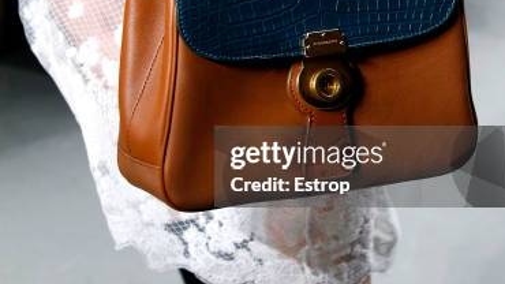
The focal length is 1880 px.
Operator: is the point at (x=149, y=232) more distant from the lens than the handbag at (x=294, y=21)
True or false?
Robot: true
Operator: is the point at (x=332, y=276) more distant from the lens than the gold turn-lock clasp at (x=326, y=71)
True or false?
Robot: true
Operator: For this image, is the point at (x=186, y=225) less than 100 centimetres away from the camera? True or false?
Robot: false
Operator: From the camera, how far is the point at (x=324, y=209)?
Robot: Around 188.0 centimetres.
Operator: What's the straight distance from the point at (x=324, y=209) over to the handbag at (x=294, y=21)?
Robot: Around 30.0 centimetres, point to point.
